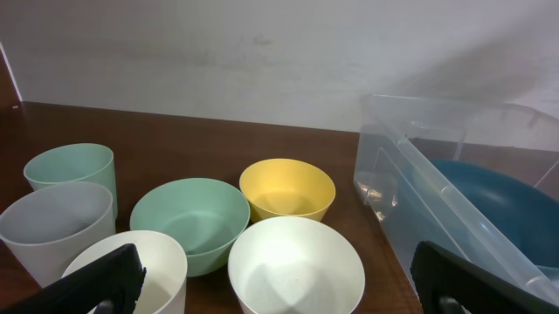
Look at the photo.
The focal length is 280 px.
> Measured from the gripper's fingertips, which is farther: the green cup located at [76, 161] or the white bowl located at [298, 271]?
the green cup
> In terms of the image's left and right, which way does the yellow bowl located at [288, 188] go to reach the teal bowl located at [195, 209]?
left
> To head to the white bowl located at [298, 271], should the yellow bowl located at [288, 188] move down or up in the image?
down
